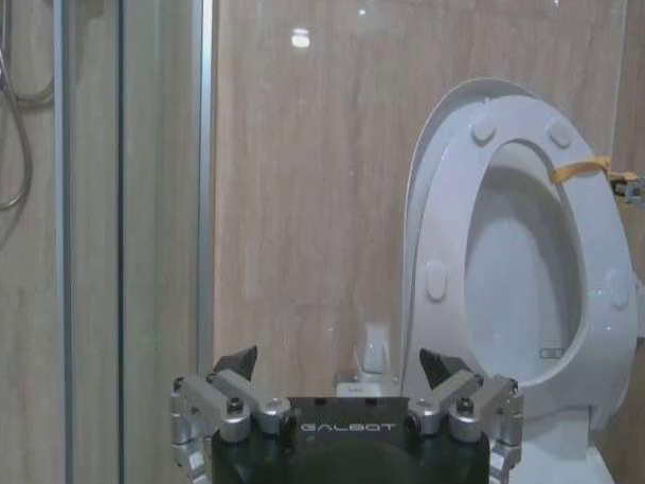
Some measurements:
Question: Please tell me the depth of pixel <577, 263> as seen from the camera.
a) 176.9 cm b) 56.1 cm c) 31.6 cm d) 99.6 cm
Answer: b

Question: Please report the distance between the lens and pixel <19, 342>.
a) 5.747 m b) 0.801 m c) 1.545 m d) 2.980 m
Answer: b

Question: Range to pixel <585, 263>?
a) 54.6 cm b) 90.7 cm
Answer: a

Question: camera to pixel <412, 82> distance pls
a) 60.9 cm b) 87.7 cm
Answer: b

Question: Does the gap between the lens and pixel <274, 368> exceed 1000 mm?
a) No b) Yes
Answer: a

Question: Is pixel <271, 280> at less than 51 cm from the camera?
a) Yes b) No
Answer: b

